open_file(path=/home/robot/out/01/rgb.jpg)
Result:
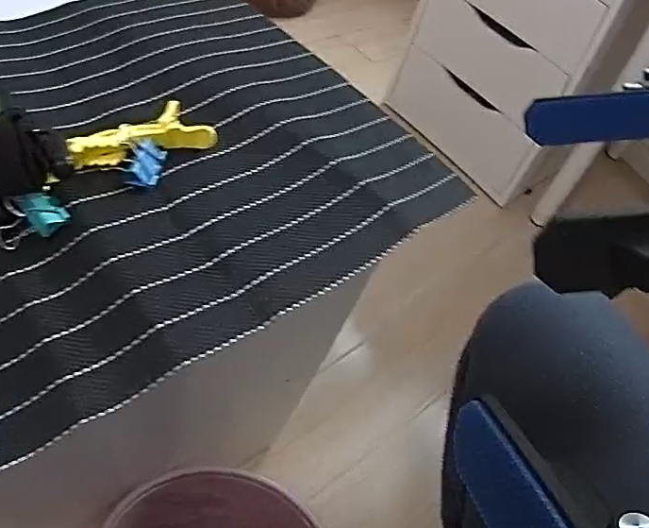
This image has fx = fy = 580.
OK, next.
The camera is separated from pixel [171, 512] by 20.8 in.
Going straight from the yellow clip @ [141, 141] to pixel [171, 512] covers 15.7 in.
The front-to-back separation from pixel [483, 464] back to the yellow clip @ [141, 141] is 7.4 in.
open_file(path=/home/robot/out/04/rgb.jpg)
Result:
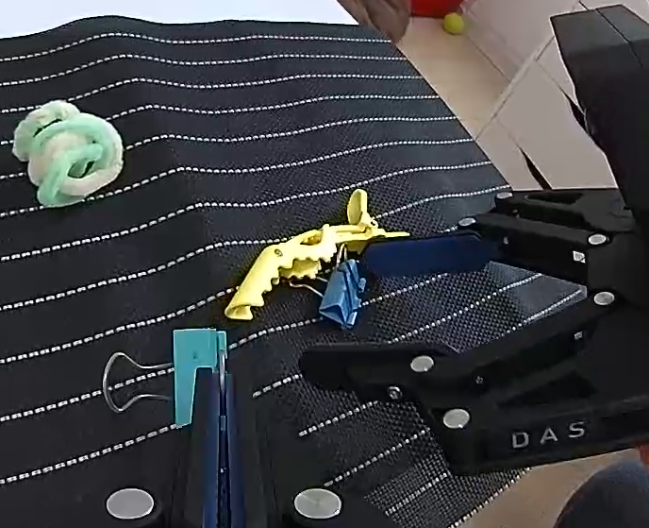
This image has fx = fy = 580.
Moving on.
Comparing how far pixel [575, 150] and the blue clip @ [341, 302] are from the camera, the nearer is the blue clip @ [341, 302].
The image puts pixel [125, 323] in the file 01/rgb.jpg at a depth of 9.2 in.
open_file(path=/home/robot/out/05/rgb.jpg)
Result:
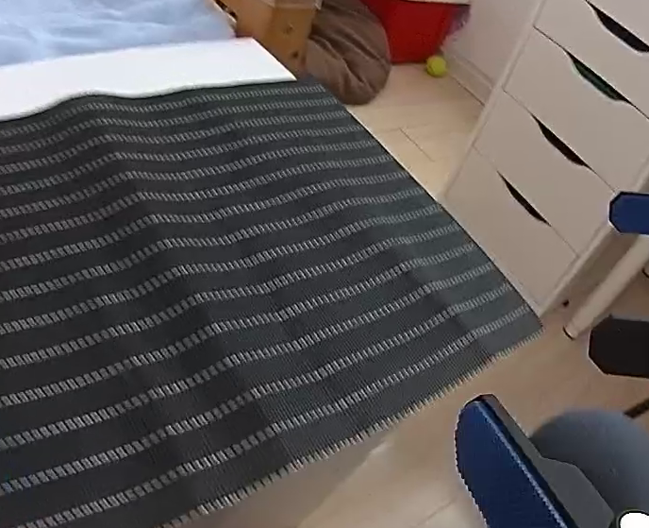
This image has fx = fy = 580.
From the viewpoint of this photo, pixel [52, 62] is 16.4 in away.
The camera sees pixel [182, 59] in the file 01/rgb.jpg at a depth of 14.0 in.
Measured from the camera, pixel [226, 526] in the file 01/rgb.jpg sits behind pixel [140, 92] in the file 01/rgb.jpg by 9.2 in.
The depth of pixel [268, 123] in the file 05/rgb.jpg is 17.2 in.
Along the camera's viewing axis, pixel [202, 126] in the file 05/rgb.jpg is 16.1 in out.
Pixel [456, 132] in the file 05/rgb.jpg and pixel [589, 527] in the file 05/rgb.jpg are 61.9 in apart.
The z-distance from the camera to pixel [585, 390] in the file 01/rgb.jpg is 11.4 in.
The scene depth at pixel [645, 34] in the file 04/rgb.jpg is 4.4 in.
